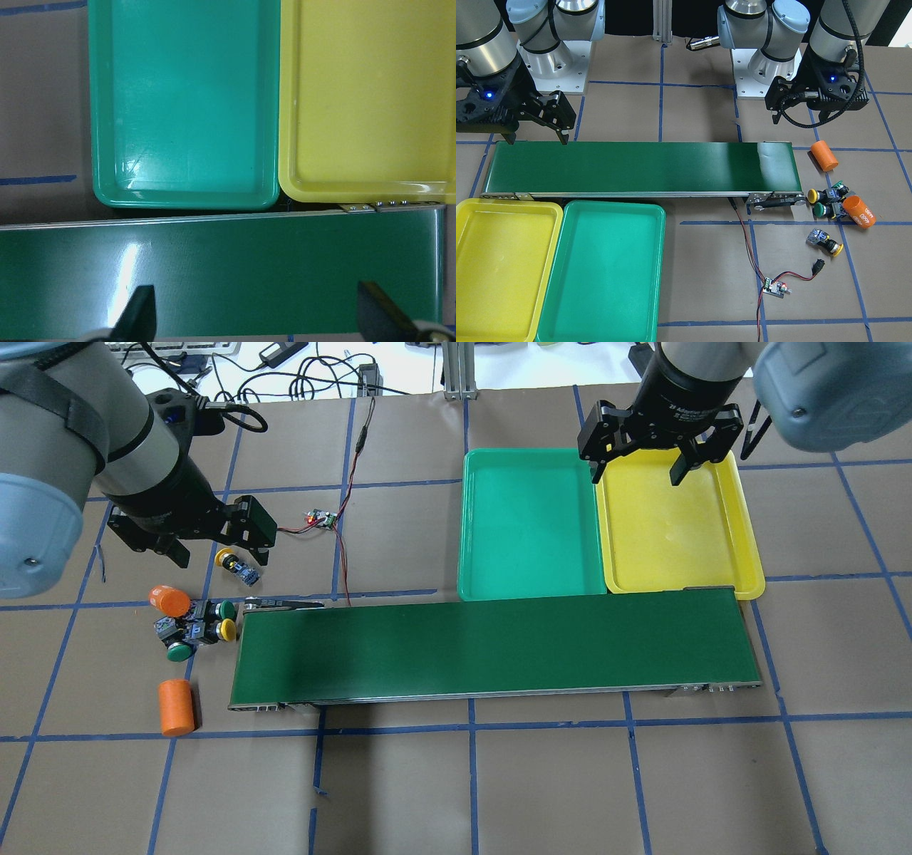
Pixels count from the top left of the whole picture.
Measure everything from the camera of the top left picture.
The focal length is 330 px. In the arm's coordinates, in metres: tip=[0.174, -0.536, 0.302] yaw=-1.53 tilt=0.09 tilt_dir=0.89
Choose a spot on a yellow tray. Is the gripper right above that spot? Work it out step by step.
Yellow tray: at (370, 93)
Going straight down, the gripper lands at: (253, 203)
Error right in the image ≈ 0.157 m
Error up in the image ≈ 0.142 m
Image right, in the arm's axes = (cos(yaw), sin(yaw)) = (cos(-1.53), sin(-1.53)) = (0.041, -0.999)
Image up, in the arm's axes = (-sin(yaw), cos(yaw)) = (0.999, 0.041)
Move = error right * image right + error up * image up = 0.157 * (0.041, -0.999) + 0.142 * (0.999, 0.041) = (0.148, -0.151) m
New position = tip + move = (0.174, -0.536) + (0.148, -0.151) = (0.322, -0.687) m
Length of the move = sqrt(0.148^2 + (-0.151)^2) = 0.211 m
Lined up (within 0.02 m)? 0.211 >= 0.02, so no
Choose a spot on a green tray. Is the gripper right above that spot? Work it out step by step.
Green tray: at (186, 107)
Going straight down, the gripper lands at: (253, 203)
Error right in the image ≈ -0.091 m
Error up in the image ≈ 0.131 m
Image right, in the arm's axes = (cos(yaw), sin(yaw)) = (cos(-1.53), sin(-1.53)) = (0.041, -0.999)
Image up, in the arm's axes = (-sin(yaw), cos(yaw)) = (0.999, 0.041)
Move = error right * image right + error up * image up = -0.091 * (0.041, -0.999) + 0.131 * (0.999, 0.041) = (0.127, 0.096) m
New position = tip + move = (0.174, -0.536) + (0.127, 0.096) = (0.301, -0.440) m
Length of the move = sqrt(0.127^2 + 0.096^2) = 0.159 m
Lined up (within 0.02 m)? 0.159 >= 0.02, so no
